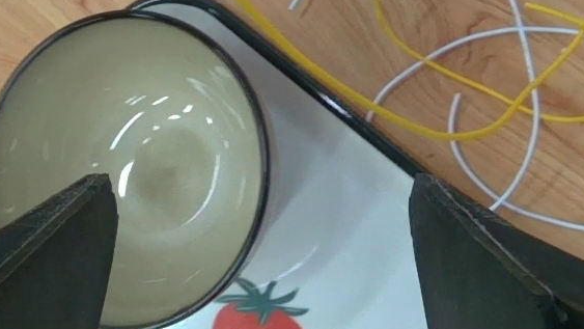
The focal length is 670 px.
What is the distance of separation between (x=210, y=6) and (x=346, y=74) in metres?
0.073

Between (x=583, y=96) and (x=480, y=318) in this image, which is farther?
(x=583, y=96)

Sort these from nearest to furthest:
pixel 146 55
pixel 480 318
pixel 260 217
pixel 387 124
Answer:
pixel 480 318
pixel 260 217
pixel 146 55
pixel 387 124

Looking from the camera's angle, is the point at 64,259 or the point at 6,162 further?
the point at 6,162

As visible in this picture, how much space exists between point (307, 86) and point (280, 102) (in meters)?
0.016

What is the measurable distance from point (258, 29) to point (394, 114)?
0.263 ft

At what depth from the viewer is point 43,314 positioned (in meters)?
0.104

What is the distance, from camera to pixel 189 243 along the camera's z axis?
300mm

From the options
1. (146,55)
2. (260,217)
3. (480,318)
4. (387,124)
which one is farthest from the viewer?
(387,124)

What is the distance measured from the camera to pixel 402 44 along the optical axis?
0.310 meters

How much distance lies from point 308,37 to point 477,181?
10.3cm

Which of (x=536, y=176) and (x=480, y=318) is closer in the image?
(x=480, y=318)

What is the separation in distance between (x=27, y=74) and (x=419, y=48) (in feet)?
0.577

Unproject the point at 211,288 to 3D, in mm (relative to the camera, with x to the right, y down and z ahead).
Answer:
(-30, 46, 253)

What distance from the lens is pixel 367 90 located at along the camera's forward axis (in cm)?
31.3

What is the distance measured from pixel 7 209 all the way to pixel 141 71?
0.273 feet

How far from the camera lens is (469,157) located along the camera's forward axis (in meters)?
0.300

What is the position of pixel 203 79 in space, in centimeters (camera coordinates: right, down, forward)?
(-3.7, -3.6, 27.9)

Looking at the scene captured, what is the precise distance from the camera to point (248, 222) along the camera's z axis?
0.255m

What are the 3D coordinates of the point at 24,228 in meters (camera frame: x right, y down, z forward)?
(-0.045, 0.011, 0.110)

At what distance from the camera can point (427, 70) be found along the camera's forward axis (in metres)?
0.307

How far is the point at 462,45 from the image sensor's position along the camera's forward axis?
0.996ft

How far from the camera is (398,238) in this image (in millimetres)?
302
